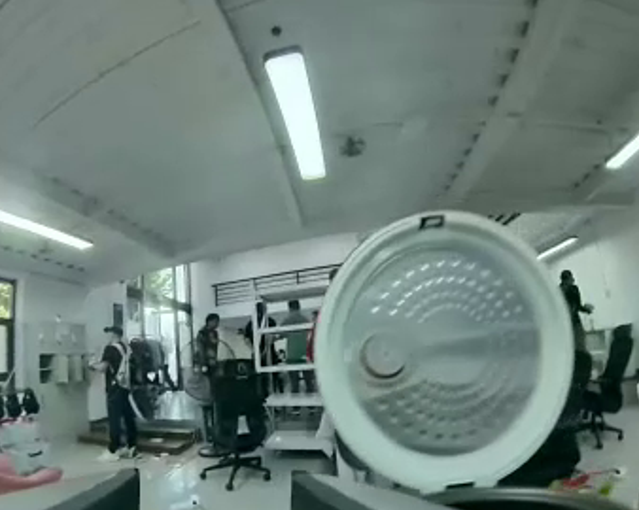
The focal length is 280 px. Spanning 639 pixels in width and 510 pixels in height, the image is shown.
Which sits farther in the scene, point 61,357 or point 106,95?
point 61,357

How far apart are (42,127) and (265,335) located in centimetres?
296.8

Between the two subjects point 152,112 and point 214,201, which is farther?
point 214,201

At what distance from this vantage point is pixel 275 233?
387.3 centimetres

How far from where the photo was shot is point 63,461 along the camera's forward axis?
5.558ft

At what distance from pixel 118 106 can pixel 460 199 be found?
3.75 m

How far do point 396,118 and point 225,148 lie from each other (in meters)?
1.44

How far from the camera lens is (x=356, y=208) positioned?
3.94 metres

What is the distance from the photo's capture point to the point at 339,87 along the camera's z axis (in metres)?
2.12

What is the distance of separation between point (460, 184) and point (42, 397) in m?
5.94

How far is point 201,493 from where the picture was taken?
1631mm

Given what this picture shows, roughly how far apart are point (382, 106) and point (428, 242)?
241.4cm

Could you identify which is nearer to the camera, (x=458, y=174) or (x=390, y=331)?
(x=390, y=331)

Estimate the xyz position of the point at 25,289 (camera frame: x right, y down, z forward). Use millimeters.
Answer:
(-4047, 231, 2630)

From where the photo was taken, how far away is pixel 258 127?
228.2cm

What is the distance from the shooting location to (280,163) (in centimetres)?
261.7

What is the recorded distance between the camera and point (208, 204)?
312.5cm

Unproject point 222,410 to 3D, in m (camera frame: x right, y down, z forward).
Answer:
(-0.756, 1.290, 2.035)

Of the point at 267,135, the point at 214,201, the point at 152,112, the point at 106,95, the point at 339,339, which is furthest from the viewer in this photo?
the point at 214,201

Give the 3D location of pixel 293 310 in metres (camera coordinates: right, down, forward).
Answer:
(-0.337, 0.771, 4.000)

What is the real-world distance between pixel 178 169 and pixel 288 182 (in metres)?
1.05

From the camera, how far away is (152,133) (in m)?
1.97

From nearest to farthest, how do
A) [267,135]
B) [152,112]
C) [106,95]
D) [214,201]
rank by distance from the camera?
[106,95] < [152,112] < [267,135] < [214,201]
